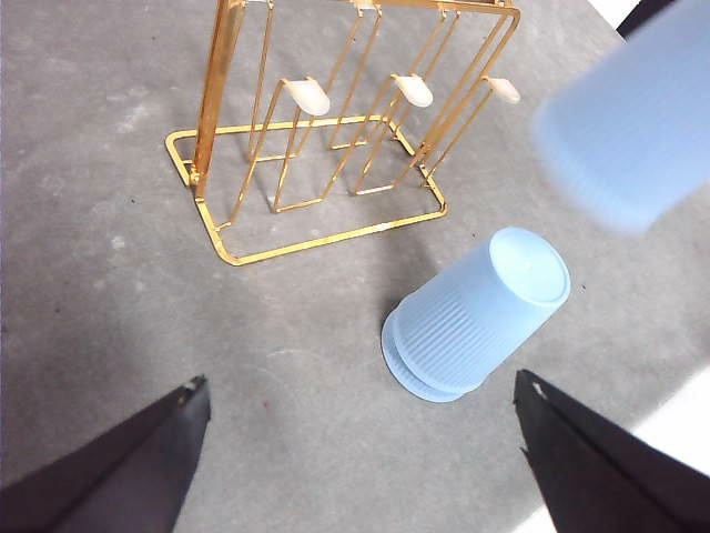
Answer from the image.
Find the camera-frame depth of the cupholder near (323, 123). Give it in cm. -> The depth is 49.1 cm.
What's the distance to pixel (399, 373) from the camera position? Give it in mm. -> I'd estimate 370 mm.
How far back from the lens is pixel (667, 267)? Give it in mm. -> Looks like 594 mm.
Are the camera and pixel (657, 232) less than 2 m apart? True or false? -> True.
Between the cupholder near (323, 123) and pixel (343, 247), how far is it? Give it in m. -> Looks like 0.143 m.
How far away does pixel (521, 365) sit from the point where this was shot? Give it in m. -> Roughly 0.429 m.
